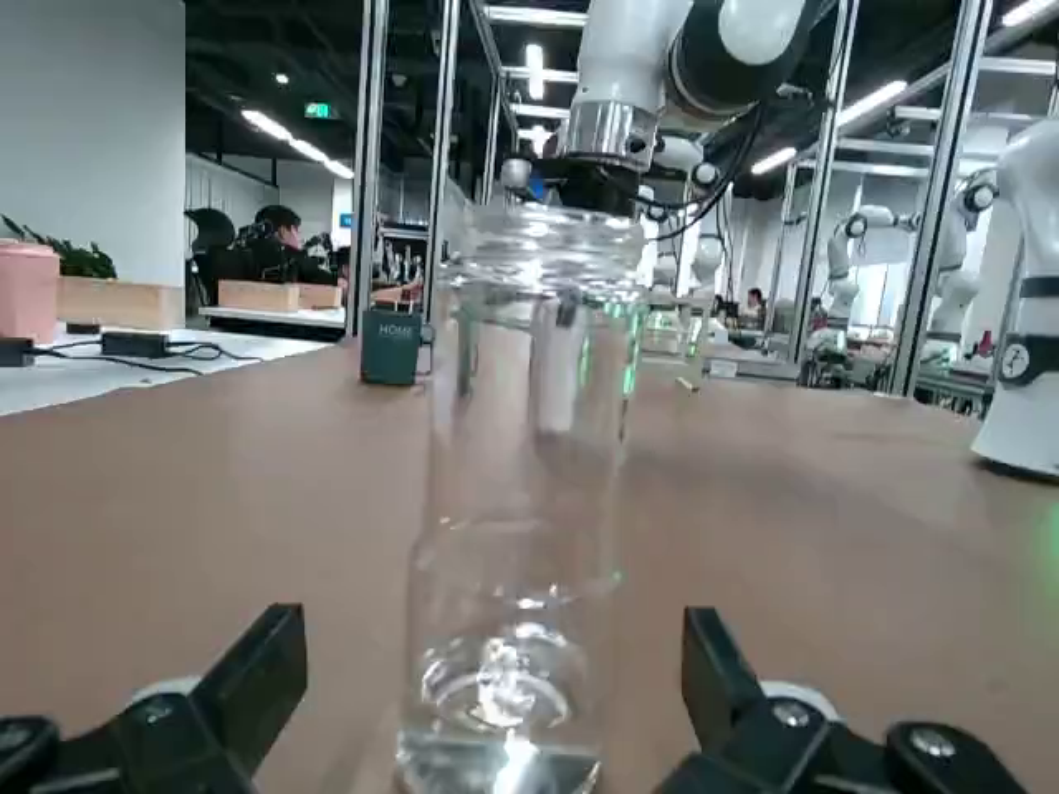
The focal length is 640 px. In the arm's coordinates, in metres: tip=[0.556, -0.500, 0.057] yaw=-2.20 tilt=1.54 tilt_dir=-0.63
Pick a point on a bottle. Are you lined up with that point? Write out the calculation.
Bottle: at (522, 528)
Spot straight below the gripper: (486, 760)
Error right in the image ≈ 0.003 m
Error up in the image ≈ 0.016 m
Image right, in the arm's axes = (cos(yaw), sin(yaw)) = (cos(-2.20), sin(-2.20)) = (-0.589, -0.808)
Image up, in the arm's axes = (-sin(yaw), cos(yaw)) = (0.808, -0.589)
Move = error right × image right + error up × image up = 0.003 × (-0.589, -0.808) + 0.016 × (0.808, -0.589) = (0.011, -0.012) m
Goal = tip + move = (0.556, -0.500) + (0.011, -0.012) = (0.567, -0.512) m
Distance to move = √(0.011² + (-0.012)²) = 0.016 m
Lined up (within 0.02 m)? 0.016 < 0.02, so yes
